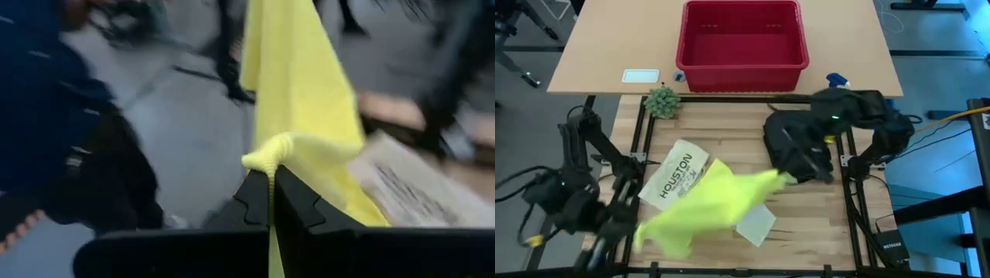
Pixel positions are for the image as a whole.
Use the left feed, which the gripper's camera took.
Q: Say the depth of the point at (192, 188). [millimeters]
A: 1631 mm
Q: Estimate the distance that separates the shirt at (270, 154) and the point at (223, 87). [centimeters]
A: 226.3 cm
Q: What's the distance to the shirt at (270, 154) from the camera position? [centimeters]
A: 10.6 cm
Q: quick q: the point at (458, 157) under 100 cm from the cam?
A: yep
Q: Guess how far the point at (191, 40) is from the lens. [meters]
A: 3.024 m
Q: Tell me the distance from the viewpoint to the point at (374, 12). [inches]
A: 108.4 in
